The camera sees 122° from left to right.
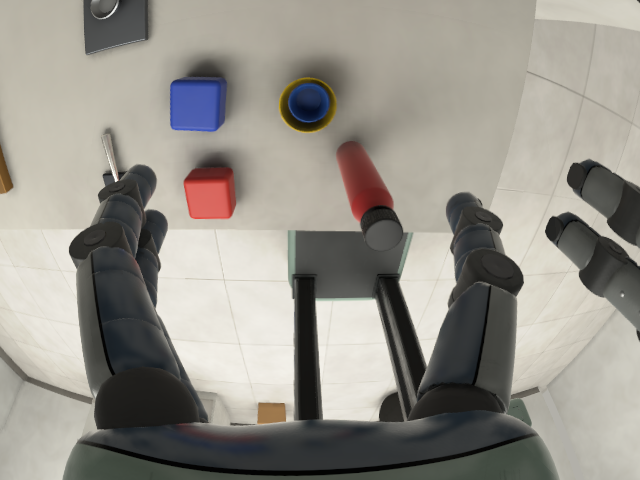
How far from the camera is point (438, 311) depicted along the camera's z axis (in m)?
1.813

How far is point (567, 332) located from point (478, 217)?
3.516 metres

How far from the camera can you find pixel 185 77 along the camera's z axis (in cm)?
23.8

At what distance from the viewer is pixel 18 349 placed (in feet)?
7.039

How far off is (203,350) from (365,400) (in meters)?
1.596

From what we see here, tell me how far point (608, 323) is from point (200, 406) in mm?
4318

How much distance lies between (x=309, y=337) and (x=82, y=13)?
3.235 feet

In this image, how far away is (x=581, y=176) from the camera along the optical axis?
0.075m

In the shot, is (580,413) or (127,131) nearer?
(127,131)

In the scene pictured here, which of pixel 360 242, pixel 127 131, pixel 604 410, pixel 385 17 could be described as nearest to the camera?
pixel 385 17

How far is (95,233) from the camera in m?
0.066

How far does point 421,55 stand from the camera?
0.247 metres

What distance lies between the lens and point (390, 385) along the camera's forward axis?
7.882 feet

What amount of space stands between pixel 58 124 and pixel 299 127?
0.305 m

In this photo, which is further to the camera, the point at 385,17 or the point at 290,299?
the point at 290,299

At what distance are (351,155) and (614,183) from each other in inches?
8.66

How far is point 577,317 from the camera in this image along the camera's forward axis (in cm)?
216.2

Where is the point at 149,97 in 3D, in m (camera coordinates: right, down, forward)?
(-0.178, -0.149, 0.254)

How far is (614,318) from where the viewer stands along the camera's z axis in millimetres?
2255

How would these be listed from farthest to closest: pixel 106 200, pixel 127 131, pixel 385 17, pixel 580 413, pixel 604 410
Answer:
pixel 580 413, pixel 604 410, pixel 127 131, pixel 385 17, pixel 106 200

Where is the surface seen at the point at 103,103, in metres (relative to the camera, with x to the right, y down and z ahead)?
(-0.240, -0.151, 0.248)

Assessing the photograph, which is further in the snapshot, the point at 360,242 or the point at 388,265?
the point at 388,265

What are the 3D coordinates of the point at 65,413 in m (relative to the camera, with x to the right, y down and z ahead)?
(-3.277, 2.234, 2.399)
